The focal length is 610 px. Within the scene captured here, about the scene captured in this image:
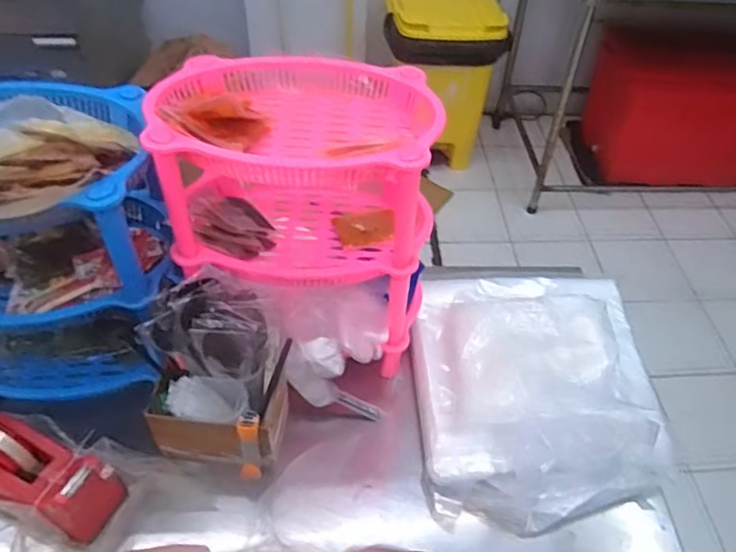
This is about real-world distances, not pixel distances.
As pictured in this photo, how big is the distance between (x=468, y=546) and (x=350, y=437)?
0.629 feet

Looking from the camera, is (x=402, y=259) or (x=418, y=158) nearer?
(x=418, y=158)

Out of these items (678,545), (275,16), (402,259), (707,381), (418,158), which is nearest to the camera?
(418,158)

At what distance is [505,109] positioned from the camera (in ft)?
8.16

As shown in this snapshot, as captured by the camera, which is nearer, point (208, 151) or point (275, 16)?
point (208, 151)

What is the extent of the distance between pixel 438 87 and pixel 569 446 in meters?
1.65

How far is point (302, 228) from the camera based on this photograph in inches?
29.05

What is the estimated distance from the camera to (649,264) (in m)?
2.14

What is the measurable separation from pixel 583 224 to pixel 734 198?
0.65 m

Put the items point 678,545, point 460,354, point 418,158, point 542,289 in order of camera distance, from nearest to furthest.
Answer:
point 418,158 < point 460,354 < point 542,289 < point 678,545

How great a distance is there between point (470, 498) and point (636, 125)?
1.97m

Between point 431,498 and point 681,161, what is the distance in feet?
6.88

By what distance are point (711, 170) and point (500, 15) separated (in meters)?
1.08

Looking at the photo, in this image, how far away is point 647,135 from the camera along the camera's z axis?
7.331 ft

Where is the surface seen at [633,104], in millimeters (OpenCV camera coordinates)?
(995, -643, 2177)

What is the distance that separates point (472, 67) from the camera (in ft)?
6.62

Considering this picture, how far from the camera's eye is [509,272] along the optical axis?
2.953 ft

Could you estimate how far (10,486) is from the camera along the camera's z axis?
63.5 cm

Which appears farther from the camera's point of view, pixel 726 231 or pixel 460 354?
pixel 726 231

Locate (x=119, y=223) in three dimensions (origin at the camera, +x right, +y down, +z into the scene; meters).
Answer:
(-0.229, -0.050, 0.581)

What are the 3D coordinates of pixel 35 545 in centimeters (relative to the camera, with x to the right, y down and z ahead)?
(-32.0, 26.0, 62.1)

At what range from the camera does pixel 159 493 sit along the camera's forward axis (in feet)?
2.19

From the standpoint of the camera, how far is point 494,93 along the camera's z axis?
8.051 ft
